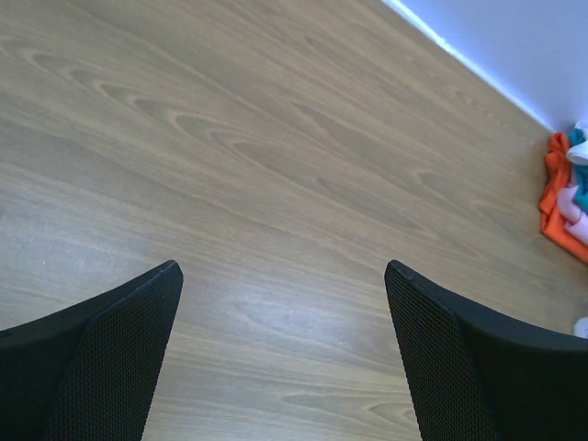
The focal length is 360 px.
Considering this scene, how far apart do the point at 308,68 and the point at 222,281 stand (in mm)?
260

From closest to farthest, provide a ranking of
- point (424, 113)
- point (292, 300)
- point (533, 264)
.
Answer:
point (292, 300) → point (424, 113) → point (533, 264)

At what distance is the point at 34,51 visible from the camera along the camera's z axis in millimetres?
280

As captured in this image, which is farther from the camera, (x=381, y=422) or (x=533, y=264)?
(x=533, y=264)

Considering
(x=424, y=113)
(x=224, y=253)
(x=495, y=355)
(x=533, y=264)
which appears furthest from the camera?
(x=533, y=264)

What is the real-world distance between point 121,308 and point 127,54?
0.963ft

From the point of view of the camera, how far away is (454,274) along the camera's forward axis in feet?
1.49

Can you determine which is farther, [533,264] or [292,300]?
[533,264]

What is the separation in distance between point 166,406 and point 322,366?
14.1 centimetres

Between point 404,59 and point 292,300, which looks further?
point 404,59

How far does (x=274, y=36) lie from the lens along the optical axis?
1.303 ft

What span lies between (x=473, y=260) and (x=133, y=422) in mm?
468

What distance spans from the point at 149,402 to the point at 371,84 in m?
0.44

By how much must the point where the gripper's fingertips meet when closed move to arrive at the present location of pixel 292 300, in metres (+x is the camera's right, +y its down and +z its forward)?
(0.003, 0.053, 0.191)

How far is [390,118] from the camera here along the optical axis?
0.46 meters

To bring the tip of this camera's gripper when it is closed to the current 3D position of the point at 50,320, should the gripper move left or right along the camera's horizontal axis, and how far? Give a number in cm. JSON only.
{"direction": "left", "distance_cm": 5.4}

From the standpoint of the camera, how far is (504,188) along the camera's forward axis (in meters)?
0.55

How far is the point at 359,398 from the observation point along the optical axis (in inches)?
13.87

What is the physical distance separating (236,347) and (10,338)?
24.7 centimetres

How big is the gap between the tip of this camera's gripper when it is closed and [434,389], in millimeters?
72

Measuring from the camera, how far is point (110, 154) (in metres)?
0.29

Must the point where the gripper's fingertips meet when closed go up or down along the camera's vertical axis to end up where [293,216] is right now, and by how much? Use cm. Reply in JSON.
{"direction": "up", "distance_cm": 2.7}

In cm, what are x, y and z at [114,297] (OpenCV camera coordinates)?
(-5.3, 2.1, 10.3)

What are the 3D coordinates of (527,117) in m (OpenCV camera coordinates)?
(0.410, -0.191, 0.630)

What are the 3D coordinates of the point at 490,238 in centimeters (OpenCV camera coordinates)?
(27.4, 1.9, 50.6)

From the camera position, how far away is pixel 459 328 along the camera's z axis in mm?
83

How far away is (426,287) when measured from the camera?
0.363 ft
